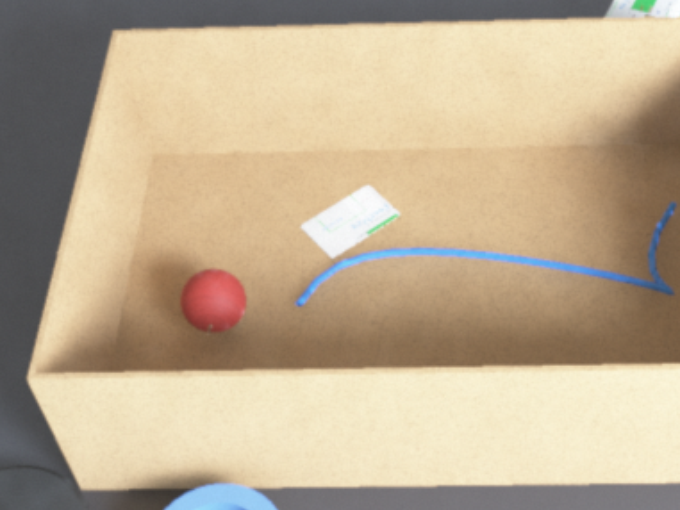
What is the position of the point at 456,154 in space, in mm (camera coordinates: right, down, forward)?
(121, -105, 1332)

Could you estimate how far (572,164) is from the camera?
130.9 centimetres

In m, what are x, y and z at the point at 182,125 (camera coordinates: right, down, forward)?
(-0.161, -0.133, 1.334)

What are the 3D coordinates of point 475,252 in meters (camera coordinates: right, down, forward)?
(0.131, -0.003, 1.238)

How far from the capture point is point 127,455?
107.6 cm

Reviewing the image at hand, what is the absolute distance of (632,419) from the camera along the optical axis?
100.0 centimetres

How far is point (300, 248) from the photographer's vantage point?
1269 millimetres

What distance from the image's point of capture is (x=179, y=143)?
4.445 ft

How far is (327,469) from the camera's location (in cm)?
108.0

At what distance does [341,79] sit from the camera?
1271mm

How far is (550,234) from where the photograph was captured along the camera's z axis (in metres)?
1.25

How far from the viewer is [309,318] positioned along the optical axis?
3.984ft
